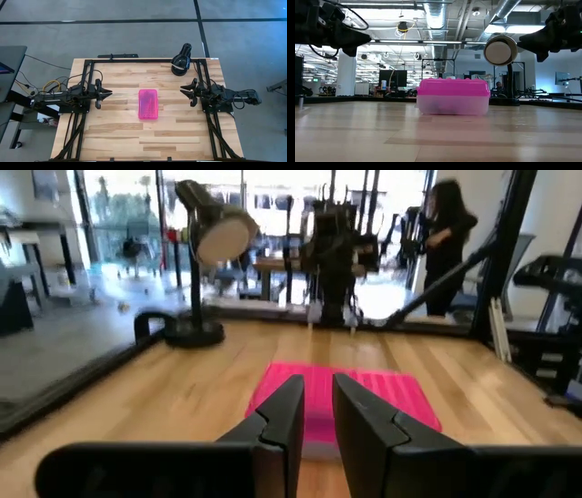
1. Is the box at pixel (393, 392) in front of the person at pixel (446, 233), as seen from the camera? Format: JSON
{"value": true}
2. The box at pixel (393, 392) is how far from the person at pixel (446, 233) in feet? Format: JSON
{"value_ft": 6.5}
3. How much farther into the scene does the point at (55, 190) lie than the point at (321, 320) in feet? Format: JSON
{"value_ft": 9.4}
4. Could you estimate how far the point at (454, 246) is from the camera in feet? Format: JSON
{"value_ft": 6.5}
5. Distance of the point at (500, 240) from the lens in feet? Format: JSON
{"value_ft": 2.1}
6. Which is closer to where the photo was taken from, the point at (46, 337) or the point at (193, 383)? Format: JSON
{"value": "point at (193, 383)"}
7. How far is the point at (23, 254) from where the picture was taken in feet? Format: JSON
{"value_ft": 10.1}
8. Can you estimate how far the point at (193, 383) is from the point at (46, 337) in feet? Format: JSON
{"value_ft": 10.3}
